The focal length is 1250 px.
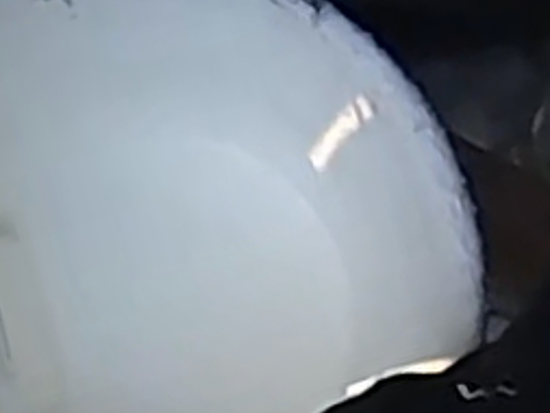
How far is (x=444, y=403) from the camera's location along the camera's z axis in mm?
394

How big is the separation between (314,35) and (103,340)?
22.9 centimetres

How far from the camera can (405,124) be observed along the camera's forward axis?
19.82 inches

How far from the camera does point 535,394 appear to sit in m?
0.38

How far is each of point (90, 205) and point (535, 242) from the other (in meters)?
0.24

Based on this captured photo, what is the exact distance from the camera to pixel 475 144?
2.354ft

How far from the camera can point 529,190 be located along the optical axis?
2.299 feet

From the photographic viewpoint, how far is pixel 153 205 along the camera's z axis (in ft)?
2.21

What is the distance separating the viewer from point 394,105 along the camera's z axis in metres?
0.51

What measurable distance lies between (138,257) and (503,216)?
0.20 meters

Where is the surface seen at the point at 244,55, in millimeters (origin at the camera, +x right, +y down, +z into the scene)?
(-14, -66, 554)

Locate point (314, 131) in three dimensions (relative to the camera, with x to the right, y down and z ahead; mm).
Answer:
(18, -35, 590)

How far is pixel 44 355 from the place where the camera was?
2.131 ft

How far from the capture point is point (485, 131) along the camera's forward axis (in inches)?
28.22

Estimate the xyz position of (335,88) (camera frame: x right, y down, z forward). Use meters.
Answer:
(0.025, -0.050, 0.537)
